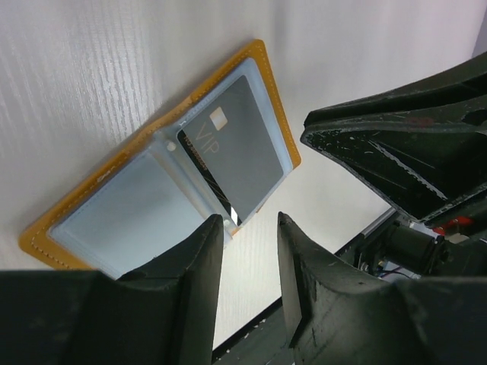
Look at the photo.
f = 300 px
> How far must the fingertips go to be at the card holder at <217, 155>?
The gap is 0.045 m.
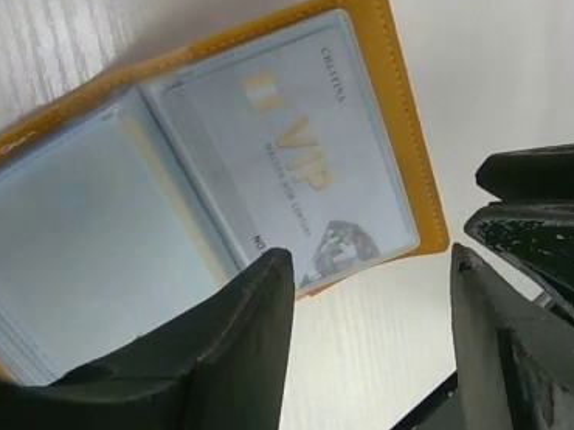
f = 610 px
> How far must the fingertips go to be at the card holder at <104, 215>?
The gap is 0.079 m.
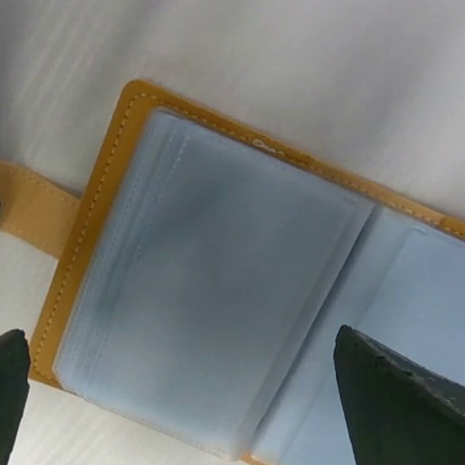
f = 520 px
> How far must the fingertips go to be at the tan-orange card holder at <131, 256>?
The gap is 0.031 m.
